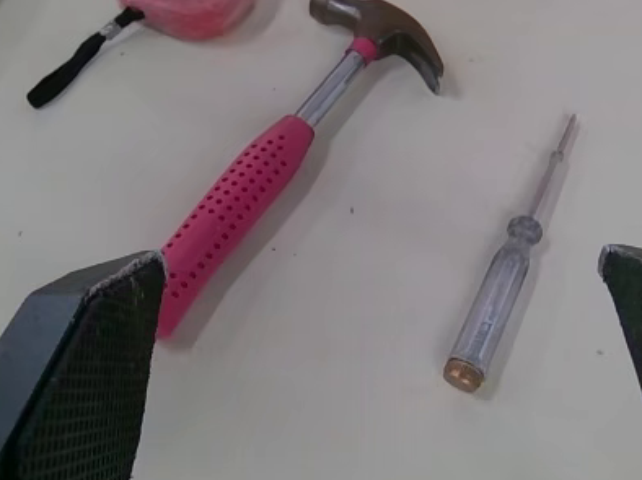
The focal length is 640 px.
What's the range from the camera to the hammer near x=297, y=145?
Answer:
Somewhere near 253 millimeters.
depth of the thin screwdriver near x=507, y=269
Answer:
Approximately 232 millimeters.
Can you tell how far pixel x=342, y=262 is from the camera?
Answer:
I'd estimate 235 millimeters.
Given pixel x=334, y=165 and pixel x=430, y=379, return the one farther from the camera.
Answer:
The more distant is pixel x=334, y=165.
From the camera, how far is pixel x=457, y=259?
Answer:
The depth is 235 millimeters.
